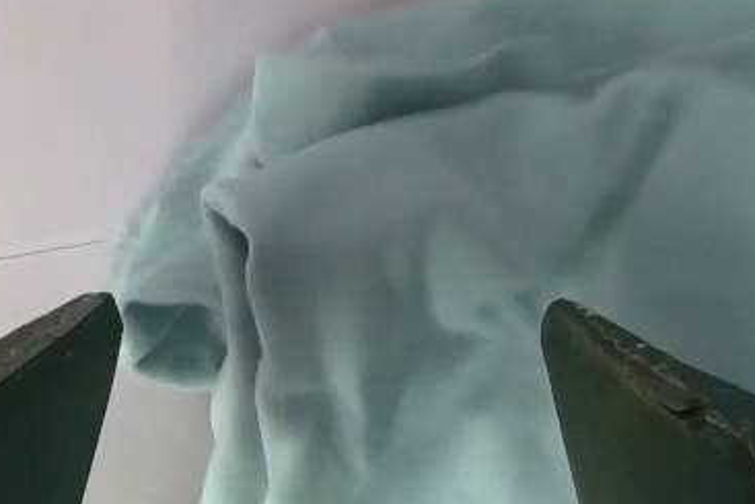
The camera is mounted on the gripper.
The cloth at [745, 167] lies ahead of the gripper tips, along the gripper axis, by 3.0 cm.
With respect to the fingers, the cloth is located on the right.
